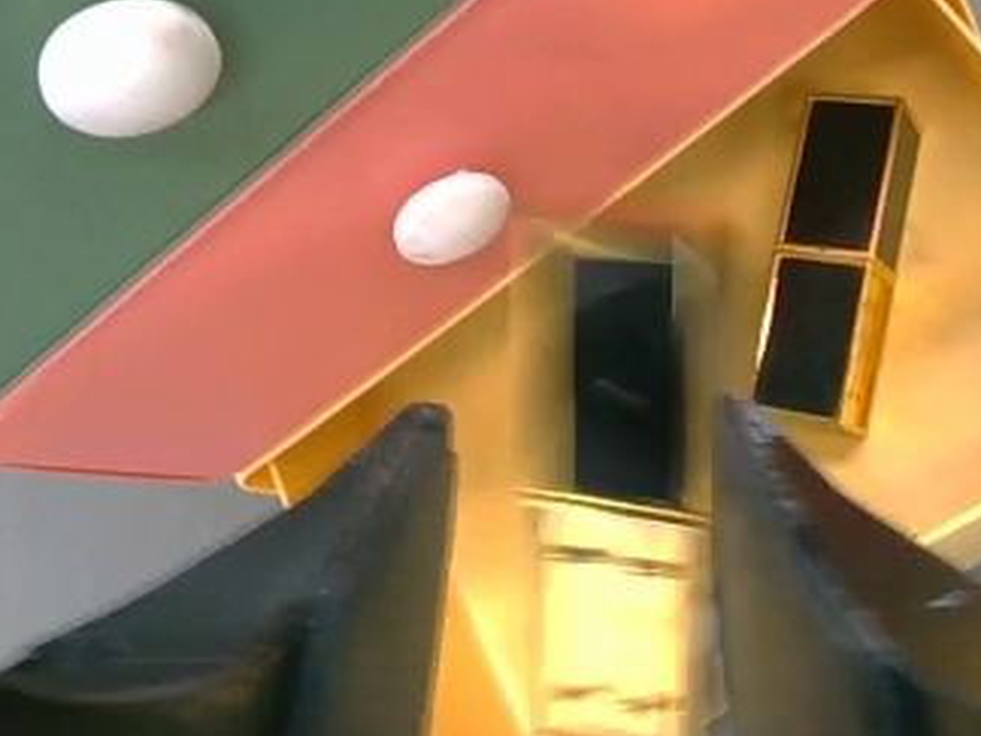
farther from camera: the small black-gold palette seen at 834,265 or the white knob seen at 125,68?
My answer is the small black-gold palette.
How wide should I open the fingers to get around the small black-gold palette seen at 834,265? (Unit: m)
Best guess: 0.026 m.
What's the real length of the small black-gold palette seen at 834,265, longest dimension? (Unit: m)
Best guess, 0.072 m.
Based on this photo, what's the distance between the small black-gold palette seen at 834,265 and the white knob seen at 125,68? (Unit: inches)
Best guess: 6.5 in.
